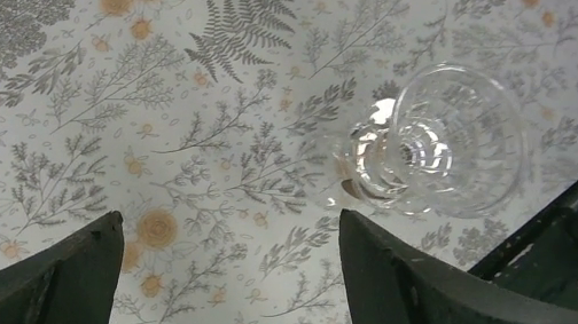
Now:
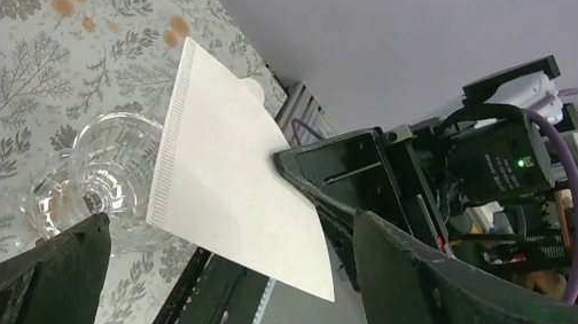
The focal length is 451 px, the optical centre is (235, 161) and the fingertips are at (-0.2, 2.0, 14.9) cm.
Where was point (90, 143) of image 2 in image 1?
[415, 95]
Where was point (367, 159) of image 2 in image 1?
out of view
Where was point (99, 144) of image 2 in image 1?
[424, 97]
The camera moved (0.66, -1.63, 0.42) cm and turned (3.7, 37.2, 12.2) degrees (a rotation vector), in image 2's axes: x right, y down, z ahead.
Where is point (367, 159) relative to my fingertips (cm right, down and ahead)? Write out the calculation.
Match in image 1: out of view, so can't triangulate
Estimated depth ≈ 28.7 cm
Right of the camera = (x - centre x) × depth / focal length = (367 - 235) × 28.7 / 451 = 8.4 cm
Down from the camera = (y - centre y) × depth / focal length = (159 - 161) × 28.7 / 451 = -0.1 cm
From the fingertips = (right, down, depth) - fingertips = (8.4, -0.1, 28.7) - (-0.2, 2.0, 14.9) = (8.6, -2.1, 13.8) cm
Is that point where the fingertips would close? no
